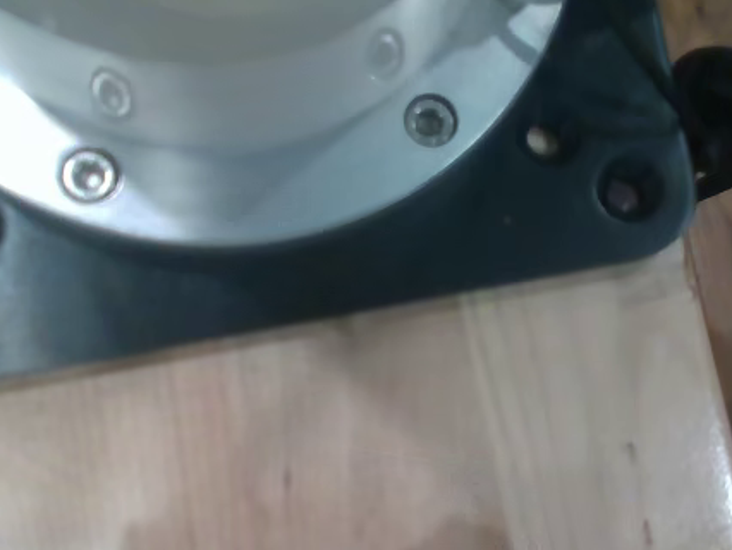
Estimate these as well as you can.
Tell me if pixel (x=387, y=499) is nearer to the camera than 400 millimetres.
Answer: Yes.
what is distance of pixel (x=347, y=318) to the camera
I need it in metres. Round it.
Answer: 0.18 metres or so.
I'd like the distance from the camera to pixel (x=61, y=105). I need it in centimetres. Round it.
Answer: I'd say 16 centimetres.
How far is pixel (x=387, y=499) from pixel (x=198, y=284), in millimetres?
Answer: Roughly 47 millimetres.
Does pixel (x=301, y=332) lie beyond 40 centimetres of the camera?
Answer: No.
